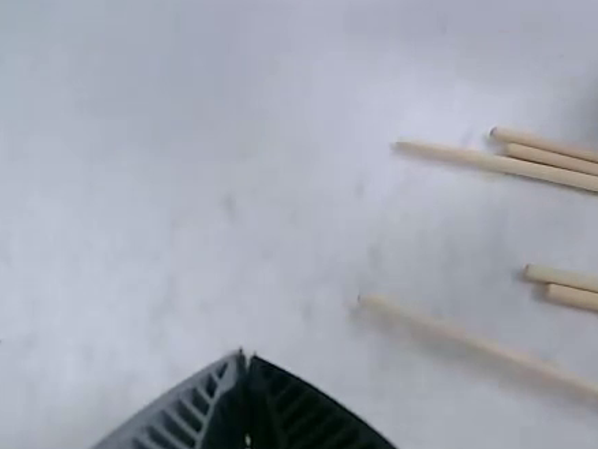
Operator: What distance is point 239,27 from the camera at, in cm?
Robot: Depth: 27.5 cm.
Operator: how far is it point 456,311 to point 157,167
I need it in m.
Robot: Straight line: 0.122 m.
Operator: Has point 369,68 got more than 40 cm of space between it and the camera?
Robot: No
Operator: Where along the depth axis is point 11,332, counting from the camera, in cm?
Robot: 20.6 cm from the camera.
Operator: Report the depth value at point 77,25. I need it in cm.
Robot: Estimated at 28.6 cm.
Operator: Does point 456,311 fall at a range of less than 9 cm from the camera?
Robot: No
